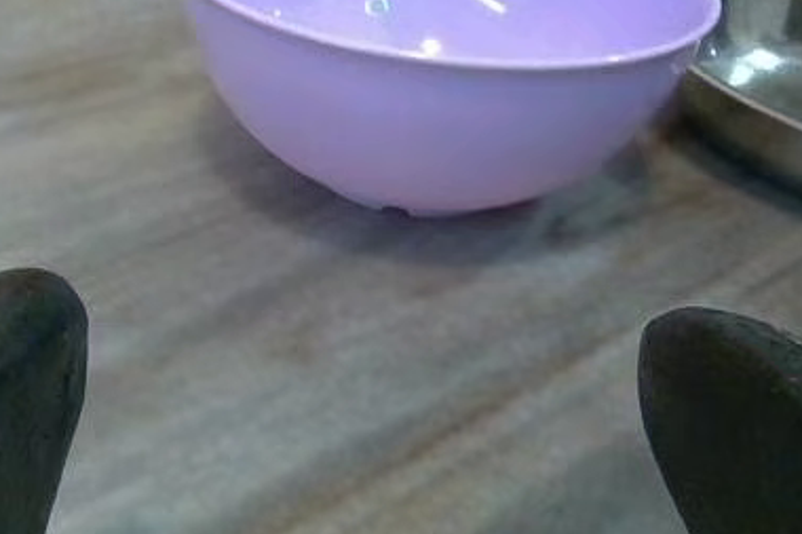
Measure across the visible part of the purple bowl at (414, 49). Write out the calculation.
Physical size ≈ 11.3 cm
Edge pixels: (203, 49), (695, 49)
Apparent size = 695 - 203 = 492 px
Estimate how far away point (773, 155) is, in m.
0.245
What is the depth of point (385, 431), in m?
0.172
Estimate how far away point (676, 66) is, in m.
0.191
